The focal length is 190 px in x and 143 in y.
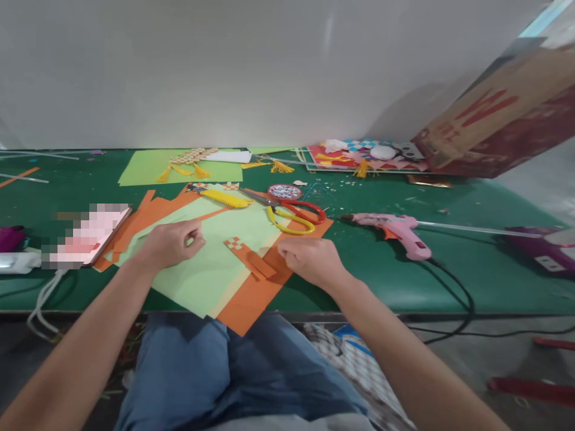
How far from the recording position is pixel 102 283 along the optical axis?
22.2 centimetres

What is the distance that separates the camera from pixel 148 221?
0.318 meters

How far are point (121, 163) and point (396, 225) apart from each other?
66.1 cm

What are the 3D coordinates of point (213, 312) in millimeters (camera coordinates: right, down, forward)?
(-94, 169, 234)

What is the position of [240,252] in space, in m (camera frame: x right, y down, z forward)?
(-0.076, 0.081, 0.311)

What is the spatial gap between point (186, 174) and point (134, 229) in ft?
0.750

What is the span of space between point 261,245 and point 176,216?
185mm

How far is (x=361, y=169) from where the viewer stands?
557 millimetres

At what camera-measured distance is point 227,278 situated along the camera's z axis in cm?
27.1

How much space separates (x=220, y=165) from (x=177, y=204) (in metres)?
0.208

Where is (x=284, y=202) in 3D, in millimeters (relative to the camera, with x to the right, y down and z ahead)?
(-9, -36, 420)

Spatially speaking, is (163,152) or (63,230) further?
(163,152)

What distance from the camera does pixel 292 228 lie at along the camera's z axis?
0.372m

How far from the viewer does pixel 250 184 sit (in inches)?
17.96

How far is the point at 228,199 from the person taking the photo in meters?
0.388

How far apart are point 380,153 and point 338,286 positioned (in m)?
0.489

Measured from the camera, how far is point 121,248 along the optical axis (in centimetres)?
26.2

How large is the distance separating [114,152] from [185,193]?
0.341 metres

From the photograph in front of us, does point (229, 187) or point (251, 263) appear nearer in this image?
point (251, 263)

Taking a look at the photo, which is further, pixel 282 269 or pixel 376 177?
pixel 376 177

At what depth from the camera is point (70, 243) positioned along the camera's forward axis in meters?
0.255
